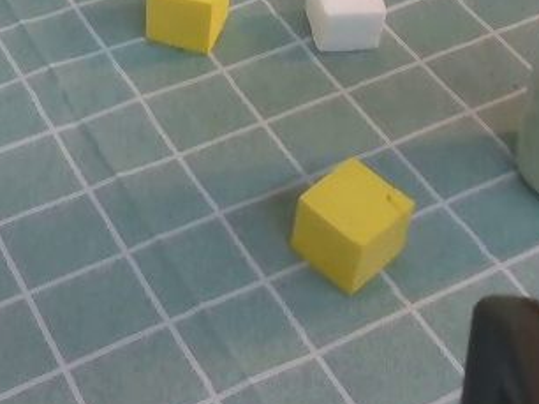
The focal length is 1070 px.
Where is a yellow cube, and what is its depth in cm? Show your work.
Position in the image: (354, 217)
Edge pixels: (315, 269), (384, 181)
Apparent size = √((384 − 315)² + (269 − 181)²) = 112 px
Real size ≈ 4.9 cm
Depth = focal length × real size / apparent size = 1070 × 4.9 / 112 = 46.8 cm
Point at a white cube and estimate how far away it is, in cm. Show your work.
Position in the image: (346, 11)
Edge pixels: (307, 10), (384, 10)
Apparent size = 384 − 307 = 77 px
Real size ≈ 4.2 cm
Depth = focal length × real size / apparent size = 1070 × 4.2 / 77 = 58.4 cm
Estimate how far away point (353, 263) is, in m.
0.449
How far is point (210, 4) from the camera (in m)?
0.543
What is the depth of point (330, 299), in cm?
46.4
